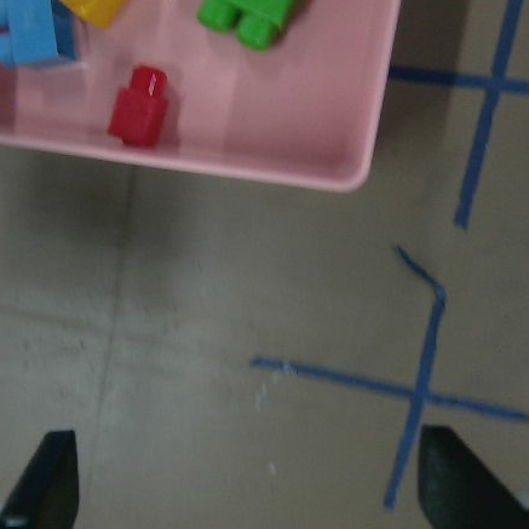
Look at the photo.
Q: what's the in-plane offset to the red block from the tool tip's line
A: left by 6.0 centimeters / up by 12.7 centimeters
